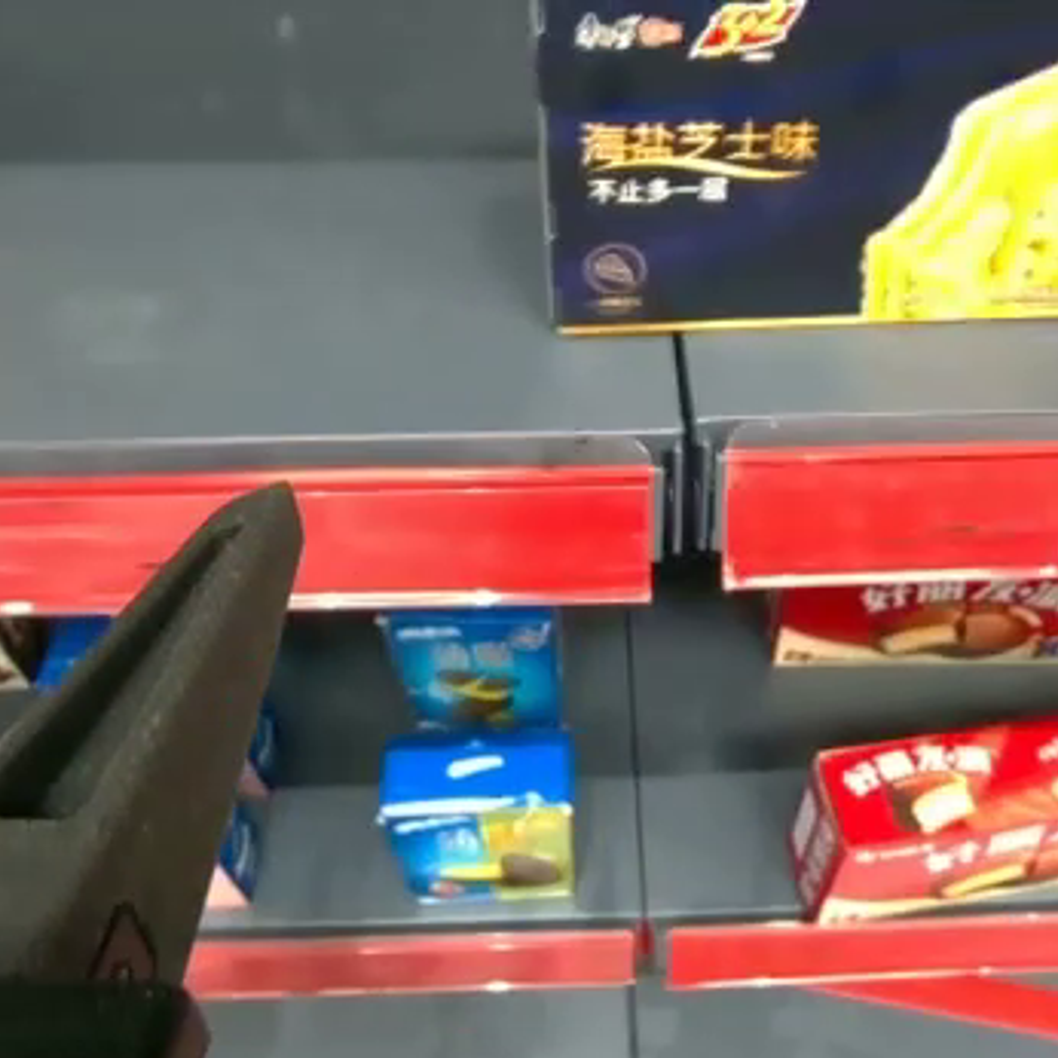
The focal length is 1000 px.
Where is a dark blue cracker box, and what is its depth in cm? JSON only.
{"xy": [478, 811], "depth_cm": 49.6}
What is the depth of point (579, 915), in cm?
58.6
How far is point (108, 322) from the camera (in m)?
0.29
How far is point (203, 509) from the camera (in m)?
0.26
